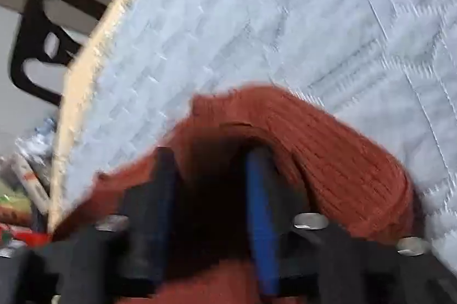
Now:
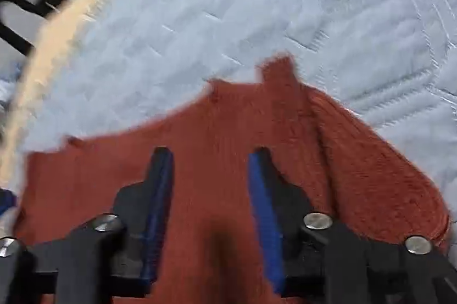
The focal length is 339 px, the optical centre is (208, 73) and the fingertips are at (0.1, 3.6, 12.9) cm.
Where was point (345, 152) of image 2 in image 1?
[309, 142]
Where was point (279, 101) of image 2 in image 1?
[251, 104]
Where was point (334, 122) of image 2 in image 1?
[296, 114]
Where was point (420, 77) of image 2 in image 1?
[370, 49]
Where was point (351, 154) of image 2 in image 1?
[315, 142]
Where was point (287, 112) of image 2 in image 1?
[258, 113]
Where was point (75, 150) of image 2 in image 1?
[104, 183]
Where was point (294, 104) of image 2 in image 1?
[263, 105]
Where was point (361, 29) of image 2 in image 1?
[312, 16]
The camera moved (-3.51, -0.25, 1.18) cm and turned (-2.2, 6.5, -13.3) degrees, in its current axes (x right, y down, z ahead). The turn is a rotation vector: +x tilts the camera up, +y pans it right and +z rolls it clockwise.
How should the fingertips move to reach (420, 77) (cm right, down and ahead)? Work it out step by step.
Same point in image 1: (370, 49)
Lens distortion: too large to triangulate
Estimated depth ~ 11.8 cm
Right of the camera ~ 8.6 cm
Down from the camera ~ 0.2 cm
Offset = (right, down, depth) - fingertips = (8.6, 0.2, 11.8) - (0.1, 3.6, 12.9) = (8.5, -3.4, -1.1) cm
Between the fingers? no
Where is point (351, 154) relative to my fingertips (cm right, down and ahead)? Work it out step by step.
Same point in image 1: (315, 142)
Lens distortion: too large to triangulate
Estimated depth ~ 11.3 cm
Right of the camera ~ 5.2 cm
Down from the camera ~ 2.9 cm
Offset = (right, down, depth) - fingertips = (5.2, 2.9, 11.3) - (0.1, 3.6, 12.9) = (5.1, -0.7, -1.6) cm
Between the fingers? no
